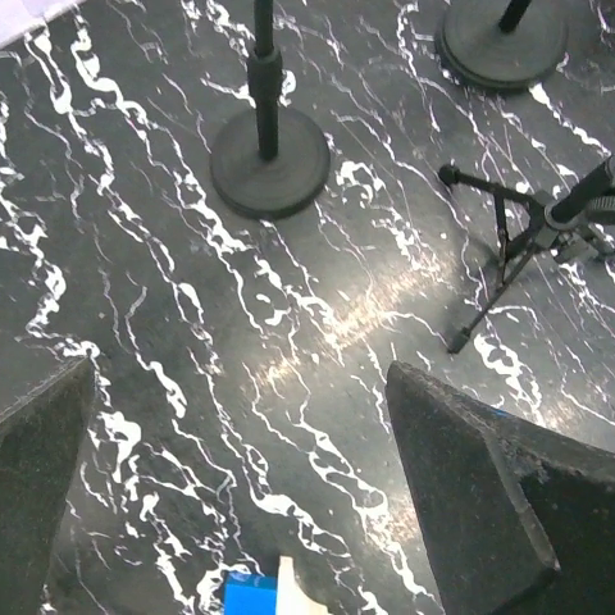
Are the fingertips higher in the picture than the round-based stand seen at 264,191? No.
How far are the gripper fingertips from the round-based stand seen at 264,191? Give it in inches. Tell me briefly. Around 13 in to the round-based stand seen at 264,191.
